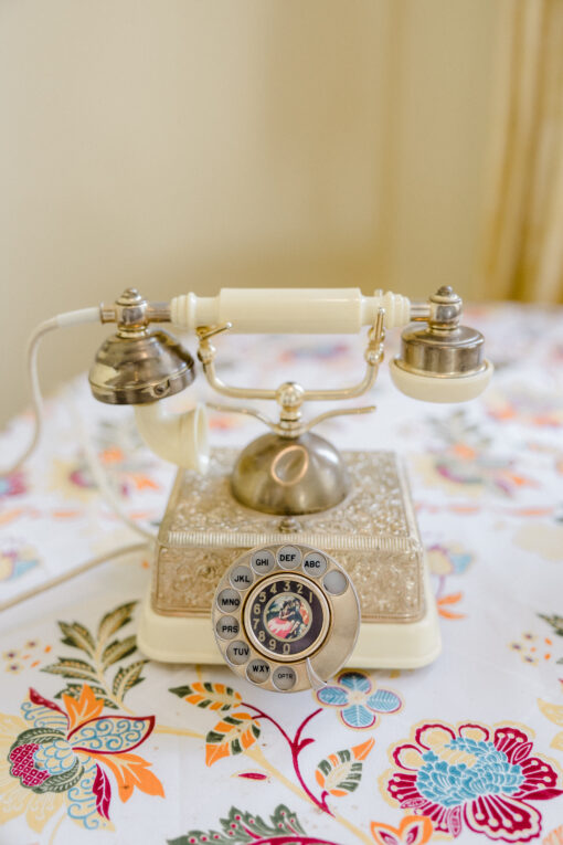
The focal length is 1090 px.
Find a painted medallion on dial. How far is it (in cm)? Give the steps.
Location: (286, 616)
Edge pixels: (279, 578), (291, 655)
Span in the image = sqrt((291 - 279)^2 + (655 - 578)^2) = 78 px
Real span: about 4.1 cm
Depth = focal length * real span / span in the image = 1090 * 4.1 / 78 = 57.3 cm
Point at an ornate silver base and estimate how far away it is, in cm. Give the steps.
Location: (332, 530)
Edge pixels: (156, 559), (425, 566)
Span in the image = sqrt((425 - 156)^2 + (566 - 559)^2) = 269 px
Real span: about 14.8 cm
Depth = focal length * real span / span in the image = 1090 * 14.8 / 269 = 60.0 cm
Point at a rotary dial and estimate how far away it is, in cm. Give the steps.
Location: (286, 616)
Edge pixels: (235, 560), (335, 672)
Span in the image = sqrt((335 - 235)^2 + (672 - 560)^2) = 150 px
Real span: about 7.8 cm
Depth = focal length * real span / span in the image = 1090 * 7.8 / 150 = 56.7 cm
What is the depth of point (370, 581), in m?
0.59
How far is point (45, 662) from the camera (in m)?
0.62
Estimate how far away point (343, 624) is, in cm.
56.8
